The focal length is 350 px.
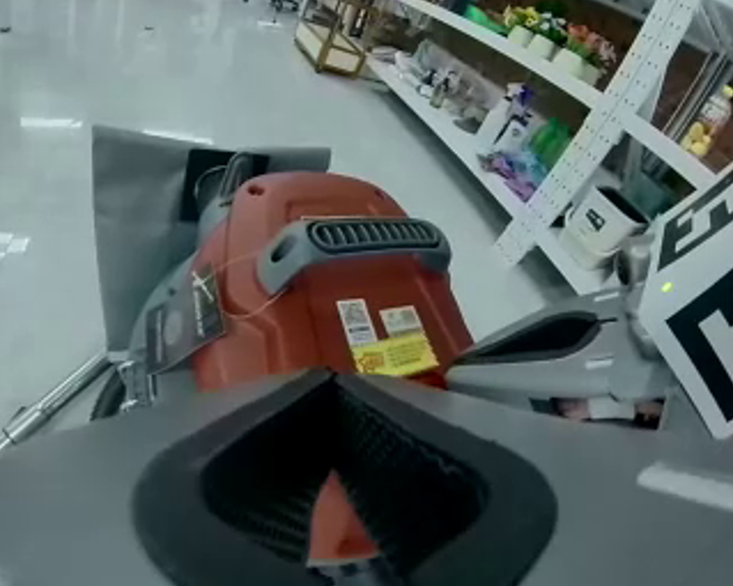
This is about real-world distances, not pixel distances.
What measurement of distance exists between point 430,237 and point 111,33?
2136 mm

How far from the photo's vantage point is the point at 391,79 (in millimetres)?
1612

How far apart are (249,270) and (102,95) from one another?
1.286 meters

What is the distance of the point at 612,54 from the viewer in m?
1.026

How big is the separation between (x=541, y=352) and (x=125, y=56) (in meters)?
1.856

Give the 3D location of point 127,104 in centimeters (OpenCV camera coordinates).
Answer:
(-84.2, -62.5, 91.8)

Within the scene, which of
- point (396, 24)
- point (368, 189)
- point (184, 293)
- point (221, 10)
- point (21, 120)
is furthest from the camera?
point (221, 10)

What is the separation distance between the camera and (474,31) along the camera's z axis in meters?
1.113

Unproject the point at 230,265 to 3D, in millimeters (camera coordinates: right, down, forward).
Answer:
(-87, -15, 213)

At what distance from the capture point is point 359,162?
1.243 metres

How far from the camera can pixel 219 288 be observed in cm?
21.0

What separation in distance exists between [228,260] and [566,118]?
5.905 ft

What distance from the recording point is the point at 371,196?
0.987ft

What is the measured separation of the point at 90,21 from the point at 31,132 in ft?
4.375

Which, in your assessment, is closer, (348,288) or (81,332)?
(348,288)

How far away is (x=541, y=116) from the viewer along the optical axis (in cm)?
154.6

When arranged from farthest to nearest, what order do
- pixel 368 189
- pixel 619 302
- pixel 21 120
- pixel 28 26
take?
1. pixel 28 26
2. pixel 21 120
3. pixel 368 189
4. pixel 619 302

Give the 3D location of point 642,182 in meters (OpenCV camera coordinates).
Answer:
(0.914, -0.304, 0.956)

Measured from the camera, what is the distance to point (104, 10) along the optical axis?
1378 millimetres

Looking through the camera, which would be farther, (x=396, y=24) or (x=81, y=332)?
(x=396, y=24)

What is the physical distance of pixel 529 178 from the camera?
1.124 m

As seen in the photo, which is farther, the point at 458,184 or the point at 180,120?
the point at 458,184

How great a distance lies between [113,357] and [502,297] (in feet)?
3.262
